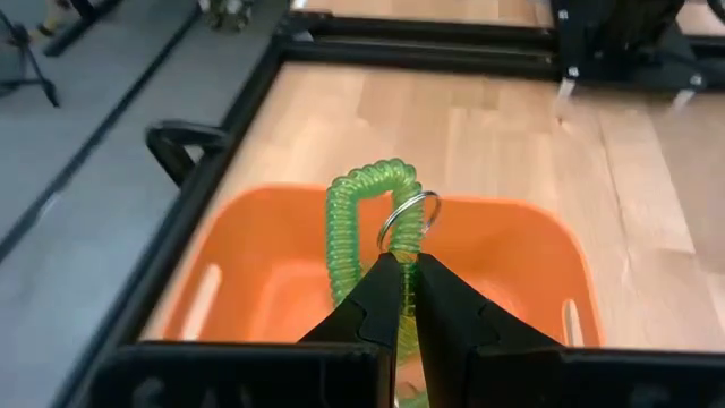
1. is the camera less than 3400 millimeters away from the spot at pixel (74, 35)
Yes
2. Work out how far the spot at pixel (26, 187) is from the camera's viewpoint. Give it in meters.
1.491 meters
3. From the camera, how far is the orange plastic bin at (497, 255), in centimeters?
23.9 centimeters
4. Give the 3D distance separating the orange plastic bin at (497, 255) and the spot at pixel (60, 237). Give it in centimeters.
163.7 centimeters
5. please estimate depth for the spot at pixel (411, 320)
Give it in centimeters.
9.3 centimeters
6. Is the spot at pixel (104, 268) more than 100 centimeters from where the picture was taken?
Yes
